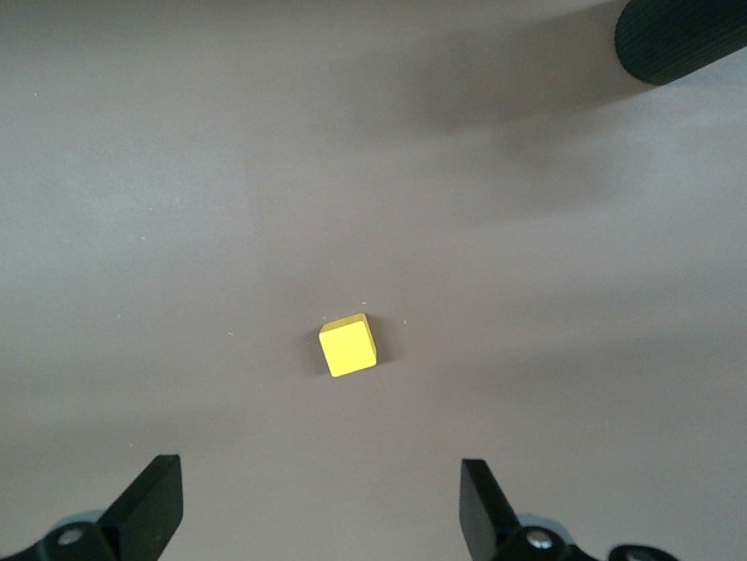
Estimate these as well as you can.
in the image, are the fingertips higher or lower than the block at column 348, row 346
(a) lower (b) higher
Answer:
(a)
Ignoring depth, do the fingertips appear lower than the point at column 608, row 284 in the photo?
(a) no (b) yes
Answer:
(b)
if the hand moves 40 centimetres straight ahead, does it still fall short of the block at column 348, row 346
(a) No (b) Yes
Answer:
(a)
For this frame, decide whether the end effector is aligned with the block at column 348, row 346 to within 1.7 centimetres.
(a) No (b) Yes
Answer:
(a)
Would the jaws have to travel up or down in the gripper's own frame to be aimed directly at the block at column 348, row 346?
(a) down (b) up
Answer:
(a)
